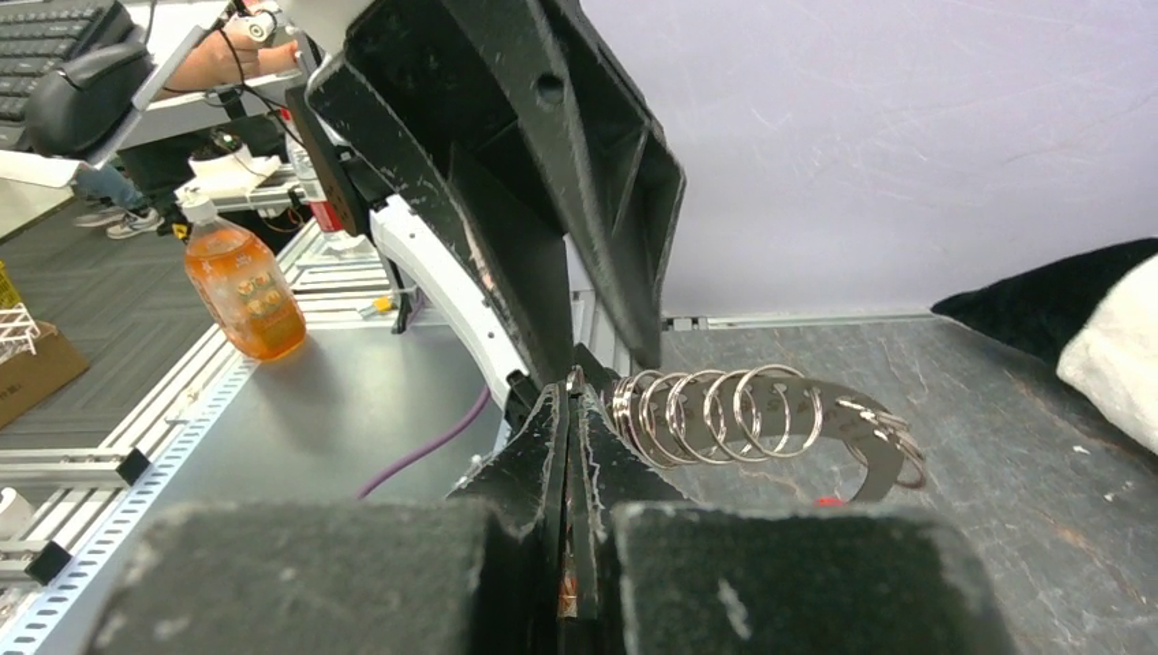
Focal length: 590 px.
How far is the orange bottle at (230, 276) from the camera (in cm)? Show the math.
Physical size ≈ 9.1 cm
Opposite edges: (199, 295), (271, 252)
Apparent size = √((271 − 199)² + (295 − 252)²) = 84 px
Depth = focal length × physical size / apparent size = 590 × 9.1 / 84 = 63.9 cm
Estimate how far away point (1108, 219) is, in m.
0.633
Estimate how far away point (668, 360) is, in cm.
64.7
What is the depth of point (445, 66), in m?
0.172
